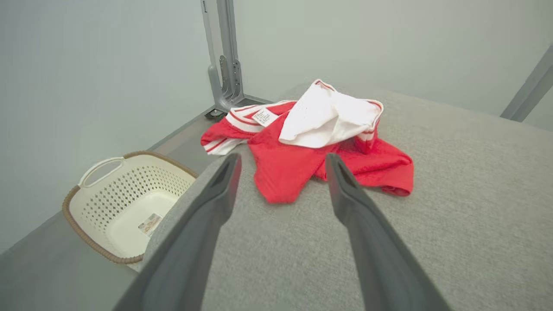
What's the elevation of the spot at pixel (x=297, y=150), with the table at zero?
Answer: 21 millimetres
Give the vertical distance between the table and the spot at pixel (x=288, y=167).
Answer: 19 millimetres
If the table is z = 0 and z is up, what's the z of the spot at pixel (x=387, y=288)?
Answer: 148 millimetres
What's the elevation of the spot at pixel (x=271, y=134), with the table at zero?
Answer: 18 millimetres
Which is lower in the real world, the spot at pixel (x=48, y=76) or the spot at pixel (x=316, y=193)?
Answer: the spot at pixel (x=316, y=193)
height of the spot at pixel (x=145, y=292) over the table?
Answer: 154 millimetres
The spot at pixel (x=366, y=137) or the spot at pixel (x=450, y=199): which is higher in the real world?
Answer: the spot at pixel (x=366, y=137)
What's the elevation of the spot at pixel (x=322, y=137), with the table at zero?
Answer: 37 millimetres
